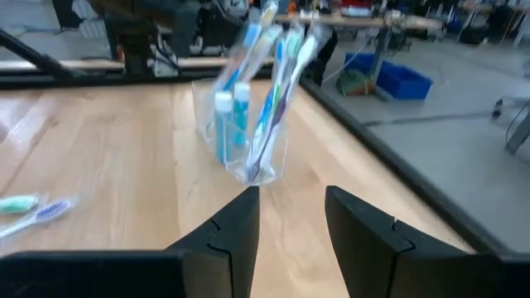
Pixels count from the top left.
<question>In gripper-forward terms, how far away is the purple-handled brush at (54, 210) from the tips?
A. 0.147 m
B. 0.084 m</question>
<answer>A. 0.147 m</answer>
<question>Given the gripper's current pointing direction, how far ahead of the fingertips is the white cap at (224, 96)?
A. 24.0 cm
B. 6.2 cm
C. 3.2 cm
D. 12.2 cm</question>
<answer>A. 24.0 cm</answer>
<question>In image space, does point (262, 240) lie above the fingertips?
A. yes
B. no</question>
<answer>B. no</answer>
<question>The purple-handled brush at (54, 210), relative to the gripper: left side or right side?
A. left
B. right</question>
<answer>A. left</answer>
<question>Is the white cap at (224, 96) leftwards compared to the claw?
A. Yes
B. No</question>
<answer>A. Yes</answer>
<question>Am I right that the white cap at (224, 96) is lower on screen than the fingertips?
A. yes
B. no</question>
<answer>B. no</answer>
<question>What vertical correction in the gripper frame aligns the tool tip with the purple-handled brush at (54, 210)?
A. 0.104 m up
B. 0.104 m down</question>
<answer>B. 0.104 m down</answer>
